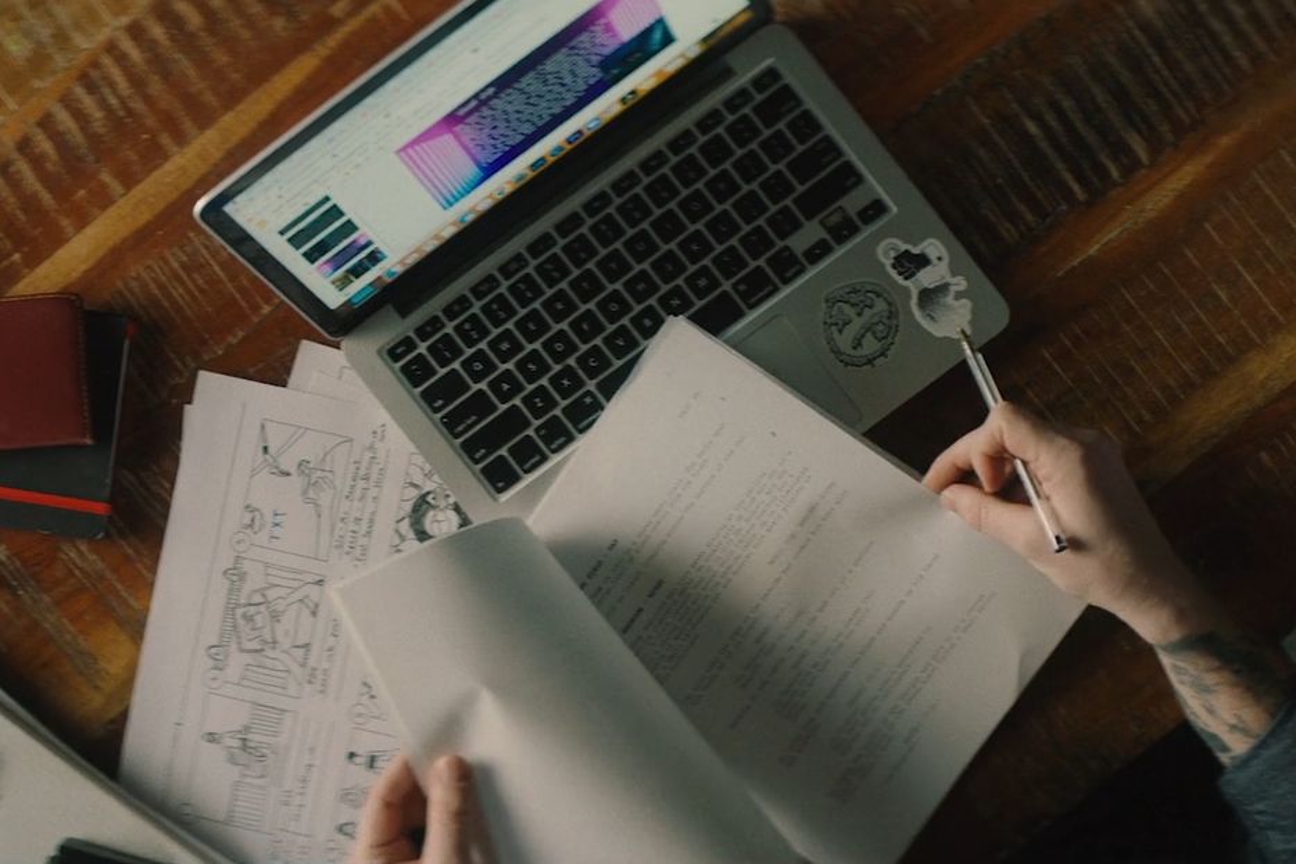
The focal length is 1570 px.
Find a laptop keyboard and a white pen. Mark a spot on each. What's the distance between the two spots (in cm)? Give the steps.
Laptop keyboard: at (633, 276), depth ≈ 90.9 cm
White pen: at (1017, 465), depth ≈ 85.2 cm
Gap in the image plane ≈ 23.6 cm
Depth gap = 90.9 − 85.2 = 5.7 cm
Straight-line distance = √(gap in the image plane² + depth gap²) = √(23.6² + 5.7²) = 24.3 cm
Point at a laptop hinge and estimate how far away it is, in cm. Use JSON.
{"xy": [558, 185], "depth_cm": 91.1}
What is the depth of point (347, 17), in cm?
95.0
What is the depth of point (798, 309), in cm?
90.5
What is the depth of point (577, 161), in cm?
90.8
